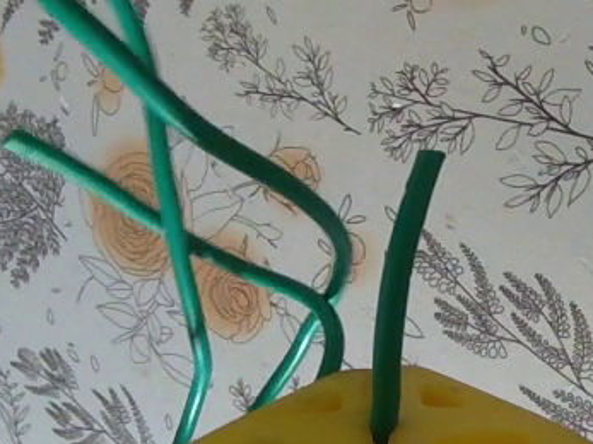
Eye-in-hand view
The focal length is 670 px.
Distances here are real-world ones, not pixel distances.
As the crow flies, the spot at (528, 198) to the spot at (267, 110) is 2.9 in.
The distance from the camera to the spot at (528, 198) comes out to 5.7 in.
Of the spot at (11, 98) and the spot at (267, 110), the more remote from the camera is the spot at (11, 98).
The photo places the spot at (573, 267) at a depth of 5.6 in.
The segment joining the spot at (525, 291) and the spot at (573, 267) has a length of 0.5 in.
